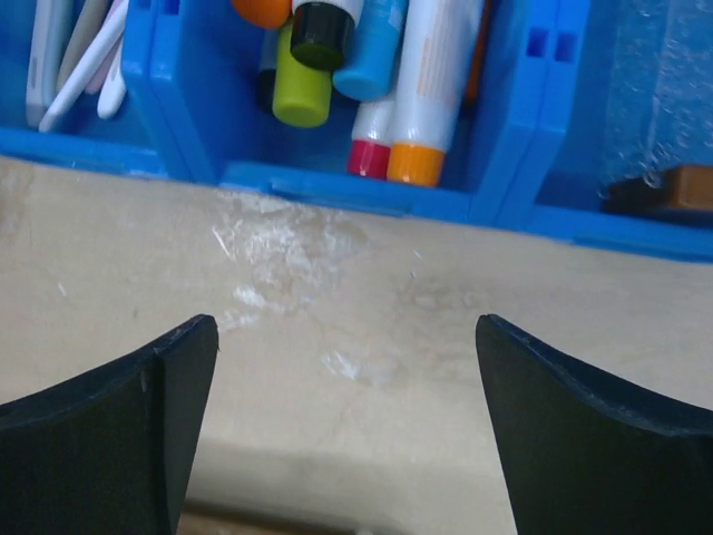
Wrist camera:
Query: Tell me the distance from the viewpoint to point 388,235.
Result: 11.8in
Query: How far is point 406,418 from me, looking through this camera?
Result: 11.9in
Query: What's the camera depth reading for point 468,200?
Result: 9.4in
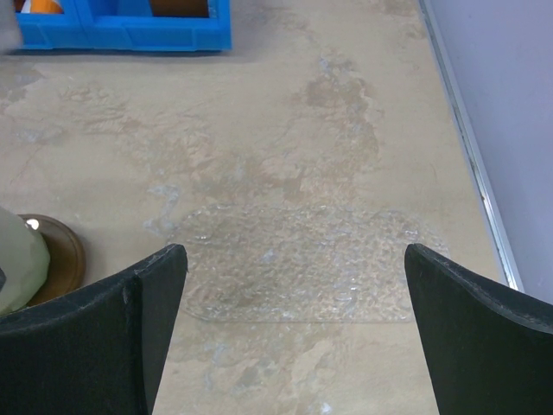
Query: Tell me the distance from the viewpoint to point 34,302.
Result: 12.8in
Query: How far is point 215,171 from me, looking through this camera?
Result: 16.1in
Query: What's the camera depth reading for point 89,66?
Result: 17.5in
